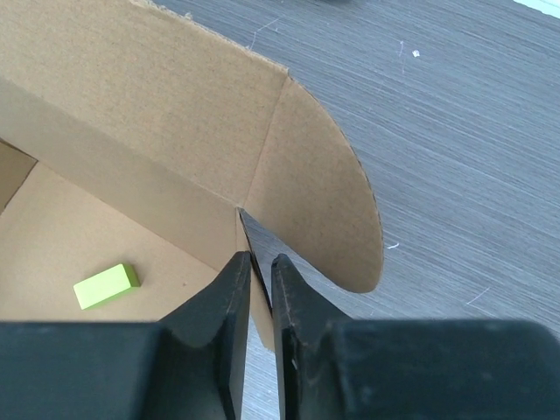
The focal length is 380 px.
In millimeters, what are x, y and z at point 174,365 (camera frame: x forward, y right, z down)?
(43, -12, 18)

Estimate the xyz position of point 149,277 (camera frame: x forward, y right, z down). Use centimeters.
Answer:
(36.9, -13.0, 6.7)

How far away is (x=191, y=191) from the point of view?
0.456 ft

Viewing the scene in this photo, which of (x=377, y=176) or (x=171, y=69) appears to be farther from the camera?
(x=377, y=176)

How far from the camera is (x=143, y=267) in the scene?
0.371m

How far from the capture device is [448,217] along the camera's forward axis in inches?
15.05

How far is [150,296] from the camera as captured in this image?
36.7 cm

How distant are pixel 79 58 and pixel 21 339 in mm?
115

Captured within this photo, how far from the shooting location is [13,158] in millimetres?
358

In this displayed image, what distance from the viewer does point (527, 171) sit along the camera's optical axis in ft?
1.282

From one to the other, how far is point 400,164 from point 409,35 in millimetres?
148

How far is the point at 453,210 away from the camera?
384 millimetres

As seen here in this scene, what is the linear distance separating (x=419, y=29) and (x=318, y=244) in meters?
0.387

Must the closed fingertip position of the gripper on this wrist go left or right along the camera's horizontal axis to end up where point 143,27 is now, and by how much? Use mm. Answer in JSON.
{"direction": "left", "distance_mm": 32}

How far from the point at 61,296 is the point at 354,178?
36.2 centimetres

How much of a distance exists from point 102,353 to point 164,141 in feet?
0.332

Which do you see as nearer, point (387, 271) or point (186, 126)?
point (186, 126)

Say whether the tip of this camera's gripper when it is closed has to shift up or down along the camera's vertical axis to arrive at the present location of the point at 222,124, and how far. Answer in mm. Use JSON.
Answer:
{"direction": "up", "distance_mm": 46}

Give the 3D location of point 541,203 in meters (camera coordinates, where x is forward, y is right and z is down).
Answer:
(0.385, 0.261, -0.006)

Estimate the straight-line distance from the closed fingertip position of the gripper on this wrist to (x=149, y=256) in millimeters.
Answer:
256

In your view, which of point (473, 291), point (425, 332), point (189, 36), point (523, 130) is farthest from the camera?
point (523, 130)

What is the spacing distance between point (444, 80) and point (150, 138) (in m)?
0.374

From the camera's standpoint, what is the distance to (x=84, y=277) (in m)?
0.369

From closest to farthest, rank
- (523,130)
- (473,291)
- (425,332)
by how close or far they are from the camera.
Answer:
(425,332)
(473,291)
(523,130)

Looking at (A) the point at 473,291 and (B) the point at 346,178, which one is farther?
(A) the point at 473,291

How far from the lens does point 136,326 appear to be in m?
0.034

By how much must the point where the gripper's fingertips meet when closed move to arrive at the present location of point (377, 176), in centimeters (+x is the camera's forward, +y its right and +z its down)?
(24.1, 10.7, -5.4)
